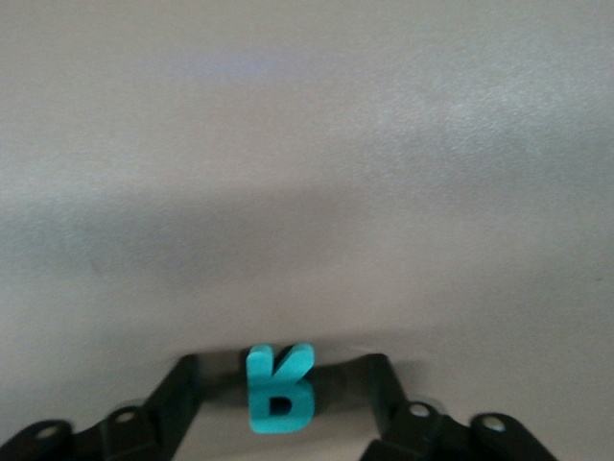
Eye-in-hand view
Using depth, how far is pixel (274, 351) from pixel (48, 48)? -> Straight line: 14.3 centimeters.
What's the camera depth reading for pixel (48, 48)? -> It's about 13.5 centimeters away.
Tell me how far it is between pixel (577, 100) and pixel (243, 19). -> Just about 12.6 centimeters.
Give me the depth of pixel (462, 203). -> Looks like 14.1 centimeters.
What's the camera depth reading for pixel (189, 296)? -> It's roughly 14.7 centimeters from the lens.
